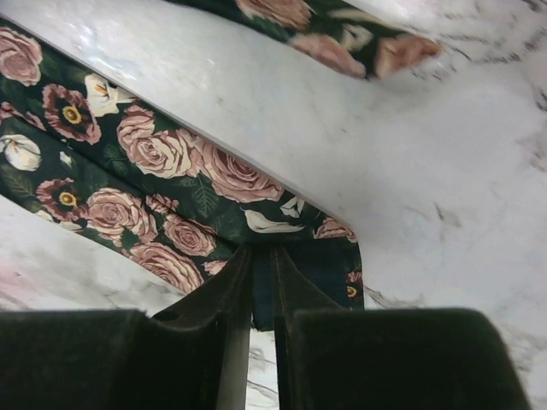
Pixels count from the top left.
- How far back from the lens is point x=190, y=127, in millimetres?
- 126 mm
- How far back from the lens is point x=507, y=183, in millimetres?
- 120 mm
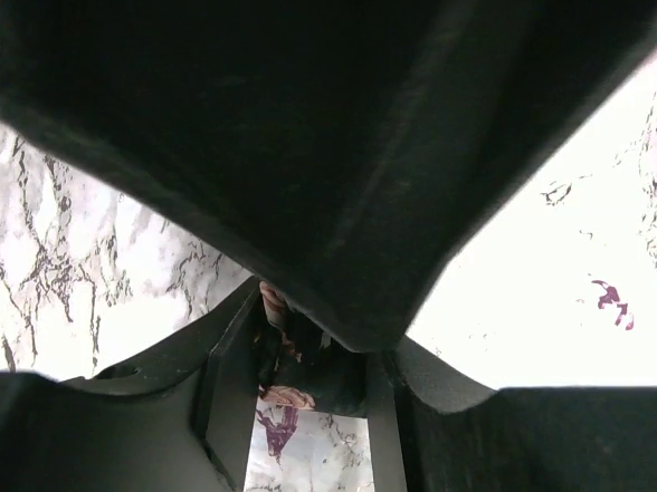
- How far back from the lens is point x=627, y=184, in millimetres?
- 165 mm
- How far back from the lens is point x=32, y=220, in millimetres?
- 144 mm
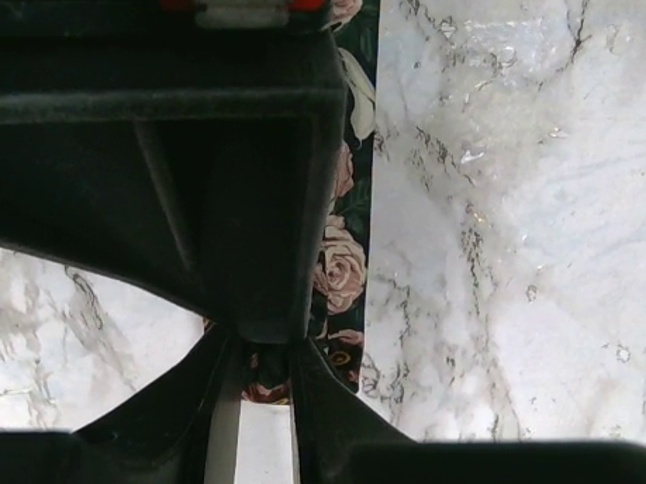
- How far back from the lens is point x=292, y=211, in millimetres?
- 95 mm
- How far back from the lens is point x=52, y=16, in millimetres?
- 61 mm
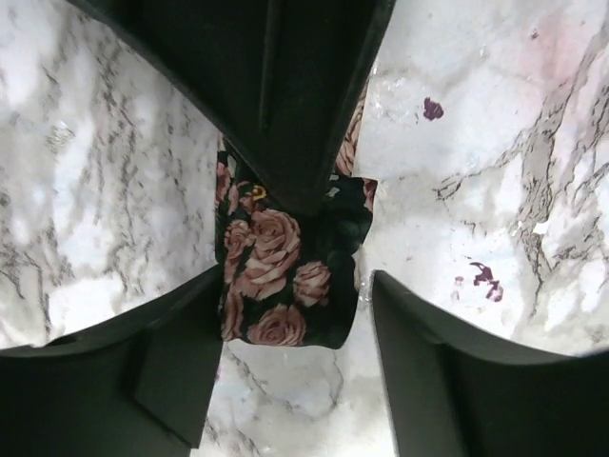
- How far back from the lens is point x=289, y=35, in millimetres?
- 92 mm
- How far back from the lens is point x=396, y=158, in millimetres?
- 152 mm
